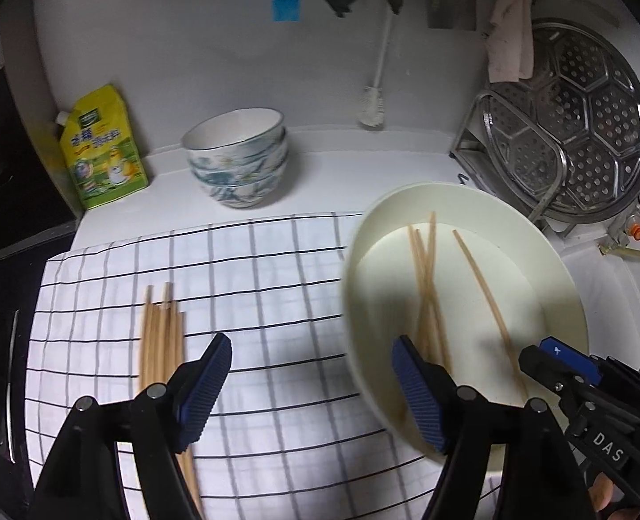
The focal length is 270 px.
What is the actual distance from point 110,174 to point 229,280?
0.873 feet

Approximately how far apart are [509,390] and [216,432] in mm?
281

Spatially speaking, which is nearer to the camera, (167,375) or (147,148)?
(167,375)

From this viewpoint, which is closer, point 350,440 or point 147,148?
point 350,440

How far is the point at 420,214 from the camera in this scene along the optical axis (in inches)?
11.55

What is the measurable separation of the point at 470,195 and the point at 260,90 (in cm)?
30.4

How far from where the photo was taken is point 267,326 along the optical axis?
248mm

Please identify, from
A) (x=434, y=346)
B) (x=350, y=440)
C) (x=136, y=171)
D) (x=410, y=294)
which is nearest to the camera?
(x=350, y=440)

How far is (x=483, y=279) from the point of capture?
27.1 cm

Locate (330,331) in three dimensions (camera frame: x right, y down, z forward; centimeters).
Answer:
(1.0, 6.8, 25.1)

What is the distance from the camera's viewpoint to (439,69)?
0.322 metres

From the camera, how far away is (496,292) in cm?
26.4

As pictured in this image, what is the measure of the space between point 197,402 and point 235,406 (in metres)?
0.154

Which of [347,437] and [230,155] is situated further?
[230,155]

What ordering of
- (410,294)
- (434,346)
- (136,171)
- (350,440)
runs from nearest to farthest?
(350,440), (434,346), (410,294), (136,171)

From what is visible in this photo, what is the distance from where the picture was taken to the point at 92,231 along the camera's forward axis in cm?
29.4

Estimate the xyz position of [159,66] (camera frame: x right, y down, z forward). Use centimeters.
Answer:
(-20.5, -25.5, 23.8)

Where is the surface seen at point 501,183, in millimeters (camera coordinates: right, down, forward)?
(335, -142, 405)

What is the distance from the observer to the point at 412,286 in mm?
258

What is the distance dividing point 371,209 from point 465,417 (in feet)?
0.628

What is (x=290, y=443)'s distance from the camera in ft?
0.619

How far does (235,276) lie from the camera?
27.1 cm

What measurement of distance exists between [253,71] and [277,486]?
46.0 centimetres
